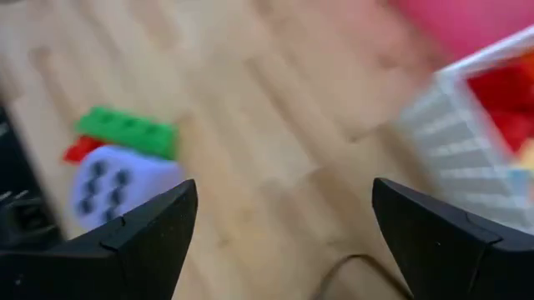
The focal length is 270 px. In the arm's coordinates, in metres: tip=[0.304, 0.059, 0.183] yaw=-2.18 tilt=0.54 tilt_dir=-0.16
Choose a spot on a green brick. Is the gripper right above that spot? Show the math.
Green brick: at (113, 126)
Where the gripper would land: (320, 187)
Error right in the image ≈ -0.239 m
Error up in the image ≈ 0.071 m
Image right, in the arm's axes = (cos(yaw), sin(yaw)) = (cos(-2.18), sin(-2.18)) = (-0.572, -0.820)
Image up, in the arm's axes = (-sin(yaw), cos(yaw)) = (0.820, -0.572)
Move = error right × image right + error up × image up = -0.239 × (-0.572, -0.820) + 0.071 × (0.820, -0.572) = (0.195, 0.155) m
Target = tip + move = (0.304, 0.059) + (0.195, 0.155) = (0.499, 0.214) m
Distance to move = √(0.195² + 0.155²) = 0.249 m
Lined up (within 0.02 m)? 0.249 ≥ 0.02, so no
